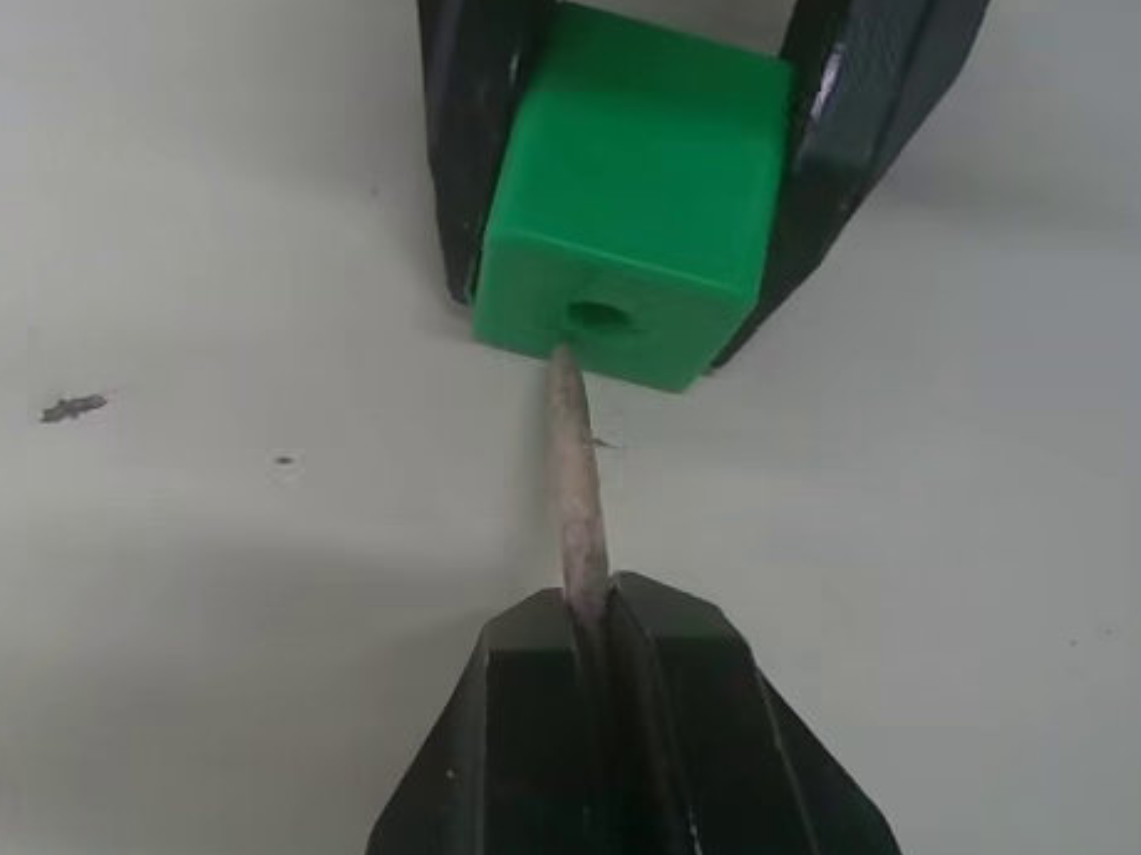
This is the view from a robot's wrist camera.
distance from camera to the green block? ~10 cm
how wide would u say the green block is ~3 cm
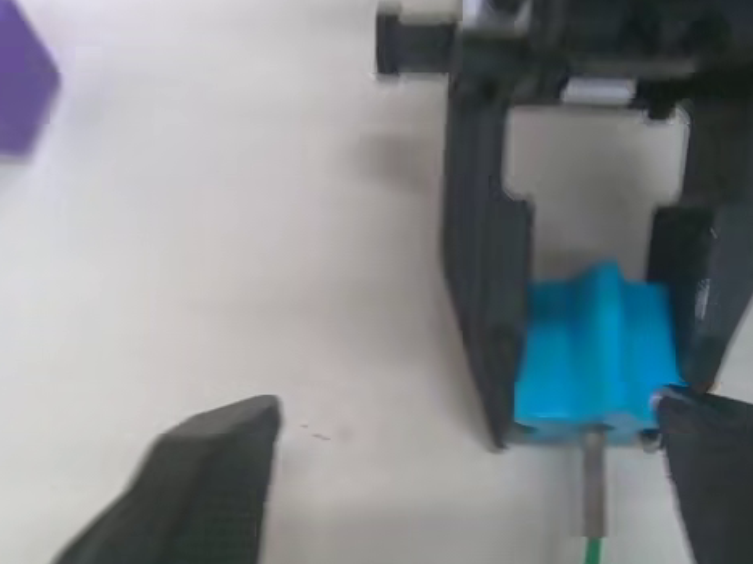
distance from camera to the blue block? ~12 cm
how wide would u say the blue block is ~3 cm
